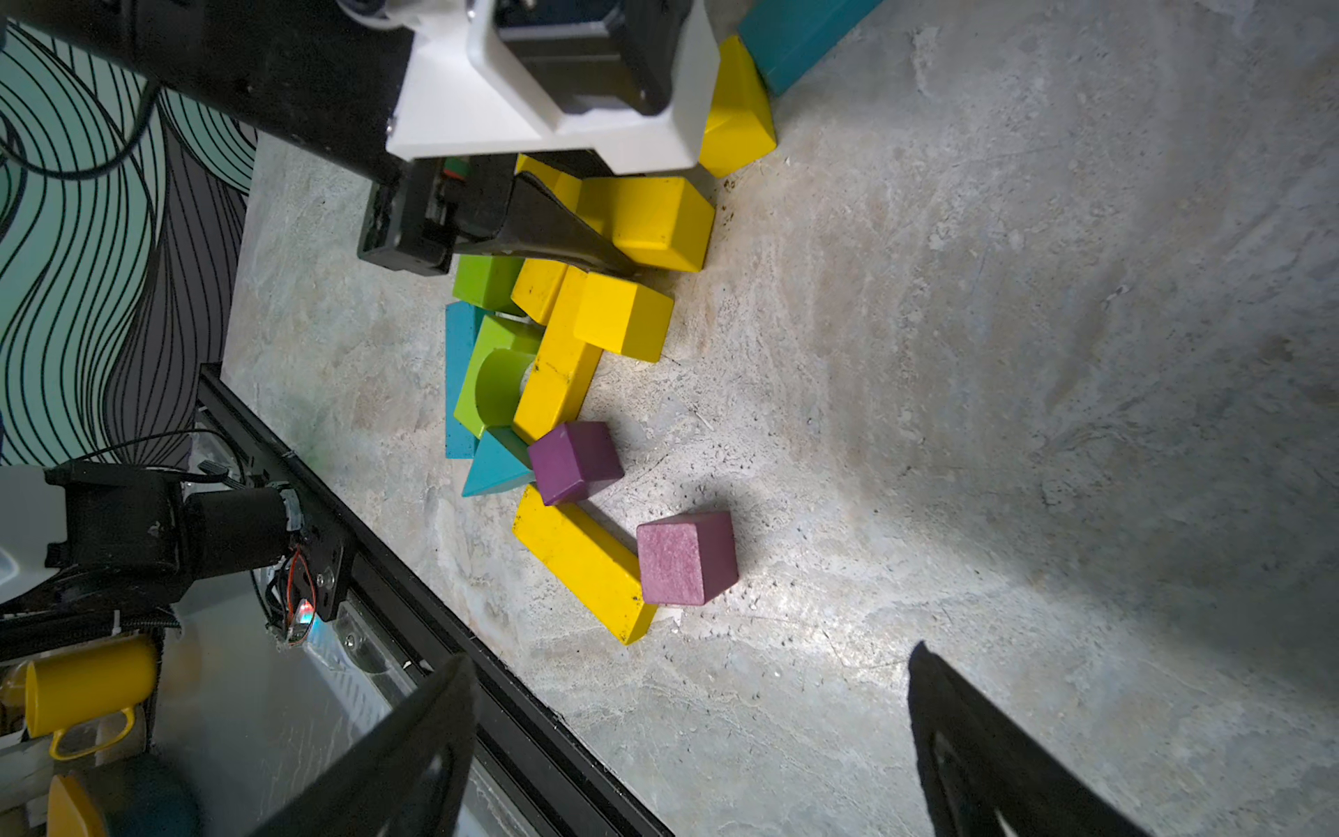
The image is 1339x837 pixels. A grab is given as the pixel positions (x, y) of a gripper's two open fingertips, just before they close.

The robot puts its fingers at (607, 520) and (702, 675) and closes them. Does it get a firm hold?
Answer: No

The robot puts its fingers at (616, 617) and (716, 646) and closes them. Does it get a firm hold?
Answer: No

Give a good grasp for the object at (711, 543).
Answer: [[653, 483], [753, 622]]

